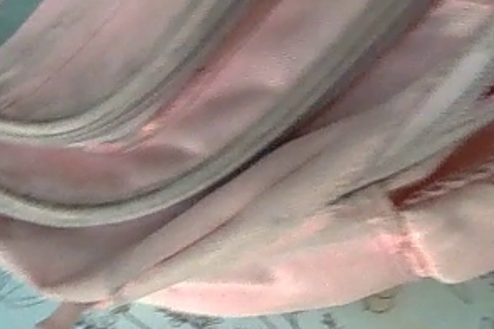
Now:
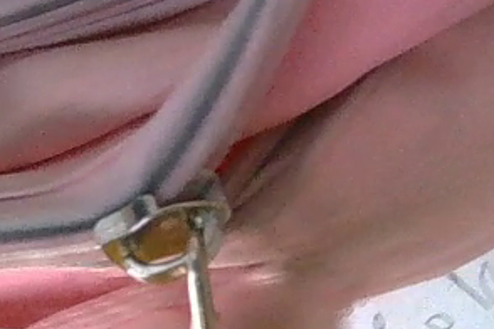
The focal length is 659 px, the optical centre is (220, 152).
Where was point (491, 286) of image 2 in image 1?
out of view
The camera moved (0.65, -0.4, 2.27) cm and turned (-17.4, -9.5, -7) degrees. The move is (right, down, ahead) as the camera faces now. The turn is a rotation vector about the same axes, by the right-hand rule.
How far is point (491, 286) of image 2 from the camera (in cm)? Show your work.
Match in image 1: out of view, so can't triangulate
Depth by eye ≈ 17.4 cm
